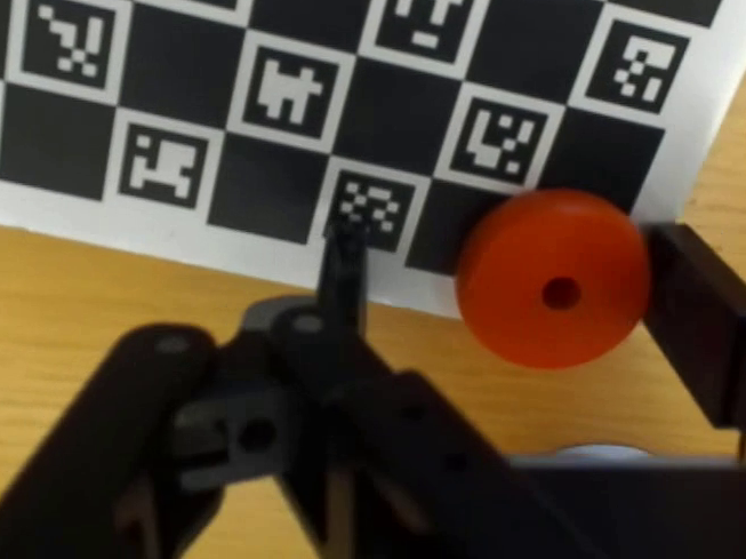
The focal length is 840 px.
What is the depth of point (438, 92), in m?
0.15
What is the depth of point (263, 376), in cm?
11.8
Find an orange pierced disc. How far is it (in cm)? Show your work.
Position in the image: (555, 262)
Endpoints: (457, 278), (649, 278)
Size in pixels = 649 - 457 = 192 px
Physical size ≈ 3.6 cm
Distance = focal length × physical size / size in pixels = 840 × 3.6 / 192 = 15.8 cm
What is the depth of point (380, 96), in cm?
15.4
